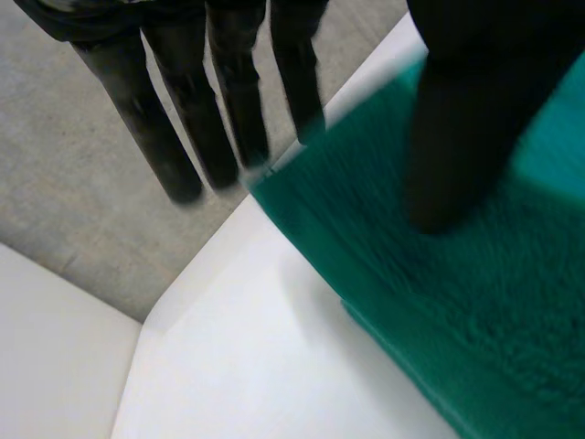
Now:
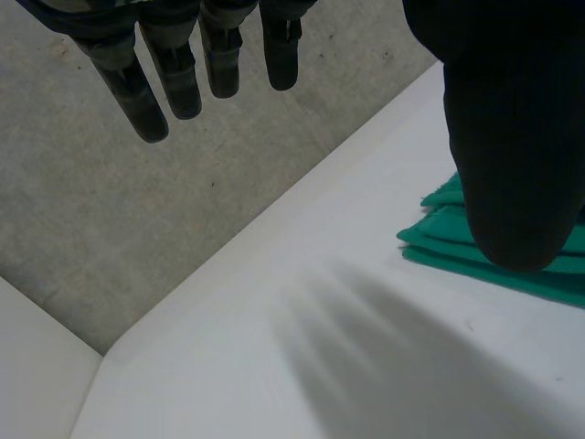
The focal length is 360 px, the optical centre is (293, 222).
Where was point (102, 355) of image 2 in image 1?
[141, 322]
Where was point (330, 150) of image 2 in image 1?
[380, 38]
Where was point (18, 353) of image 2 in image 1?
[38, 331]
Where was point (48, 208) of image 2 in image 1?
[43, 156]
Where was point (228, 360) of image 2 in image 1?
[306, 319]
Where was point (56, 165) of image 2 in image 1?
[39, 99]
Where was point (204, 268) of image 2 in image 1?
[241, 209]
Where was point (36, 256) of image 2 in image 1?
[42, 218]
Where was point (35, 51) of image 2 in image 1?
out of view
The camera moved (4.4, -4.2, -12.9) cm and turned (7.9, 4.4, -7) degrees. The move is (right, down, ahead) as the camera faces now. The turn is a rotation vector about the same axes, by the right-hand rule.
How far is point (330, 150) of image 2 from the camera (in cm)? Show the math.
Match in image 1: (380, 38)
Lens distortion: small
Corrected for the turn = (380, 38) rotated by (-7.9, -4.4, 7) degrees = (365, 108)
Parallax in y = 108 - 150 = -42 px
Pixels from centre = 108 - 222 = -114 px
Depth = (focal length × move down - pixels from centre × move ahead) / parallax = (360 × (-4.2) - (-114) × (-12.9)) / (-42) = (-1512 - 1470.6) / (-42) = -2982.6 / (-42) = 71.0 cm
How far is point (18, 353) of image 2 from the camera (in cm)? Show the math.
Match in image 1: (38, 331)
Lens distortion: small
Corrected for the turn = (38, 331) rotated by (-7.9, -4.4, 7) degrees = (-37, 359)
Parallax in x = -37 - 18 = -55 px
Pixels from centre = -37 - 293 = -330 px
Depth = (focal length × move right - pixels from centre × move ahead) / parallax = (360 × 4.4 - (-330) × (-12.9)) / (-55) = (1584 - 4257) / (-55) = -2673 / (-55) = 48.6 cm
